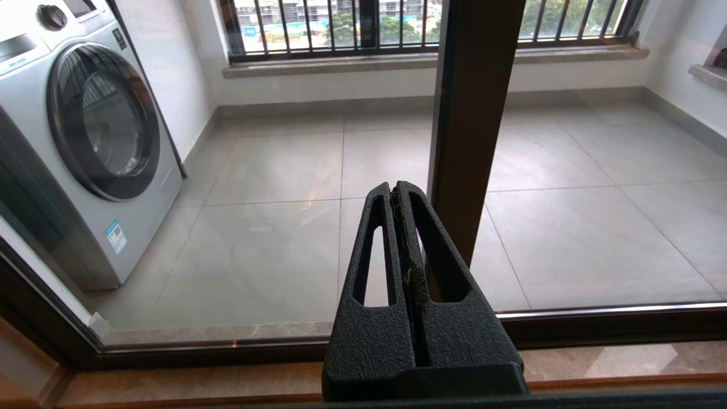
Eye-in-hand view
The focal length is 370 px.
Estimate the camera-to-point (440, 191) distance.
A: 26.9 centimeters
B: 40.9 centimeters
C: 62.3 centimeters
C
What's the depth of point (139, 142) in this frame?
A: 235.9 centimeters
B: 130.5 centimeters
B
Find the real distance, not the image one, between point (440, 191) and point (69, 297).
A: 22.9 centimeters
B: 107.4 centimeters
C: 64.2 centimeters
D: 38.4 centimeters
B
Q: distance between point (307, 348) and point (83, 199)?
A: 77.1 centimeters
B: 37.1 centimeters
A
